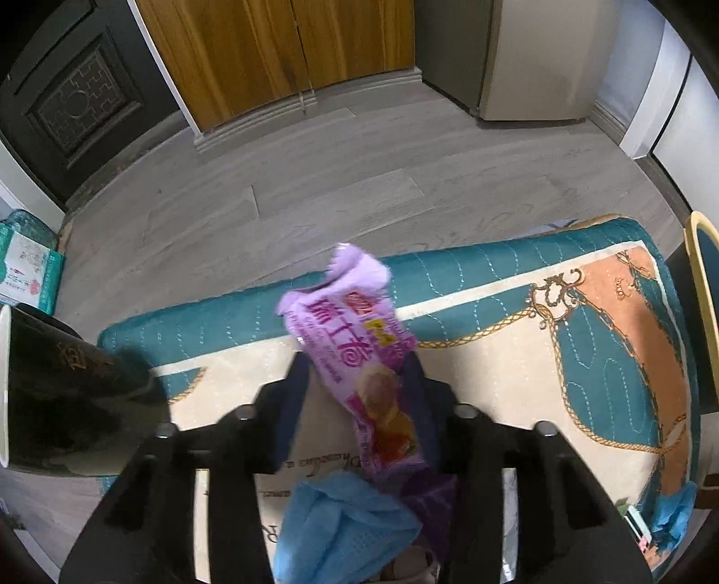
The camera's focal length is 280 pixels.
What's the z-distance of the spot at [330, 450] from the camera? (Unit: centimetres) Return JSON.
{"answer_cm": 12.0}
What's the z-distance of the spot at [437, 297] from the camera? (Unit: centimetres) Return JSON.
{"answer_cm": 14.2}
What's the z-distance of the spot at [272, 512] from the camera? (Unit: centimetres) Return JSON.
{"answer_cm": 10.7}
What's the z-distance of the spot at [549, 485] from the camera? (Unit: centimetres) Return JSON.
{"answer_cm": 4.3}
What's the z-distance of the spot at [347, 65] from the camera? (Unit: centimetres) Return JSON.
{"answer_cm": 50.8}
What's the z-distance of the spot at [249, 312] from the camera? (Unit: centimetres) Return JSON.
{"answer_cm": 14.6}
